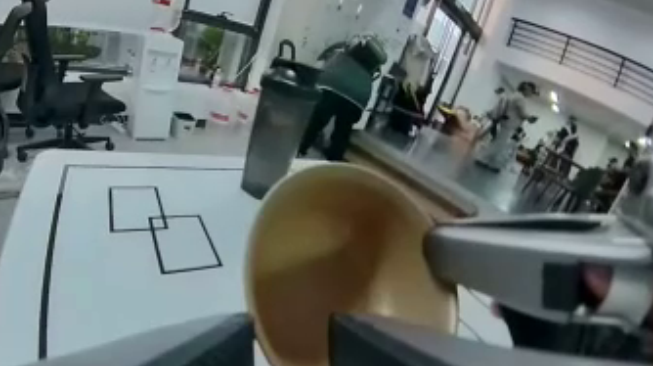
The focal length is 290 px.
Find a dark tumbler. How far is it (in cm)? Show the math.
Location: (286, 104)
Edges: (253, 128), (299, 137)
Size in pixels = sqrt((299 - 253)**2 + (137 - 128)**2) = 47 px
Physical size ~ 6.7 cm
Depth = focal length * physical size / size in pixels = 290 * 6.7 / 47 = 41.3 cm
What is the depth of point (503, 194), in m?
3.084
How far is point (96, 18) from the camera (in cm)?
215.6
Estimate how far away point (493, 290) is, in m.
0.111
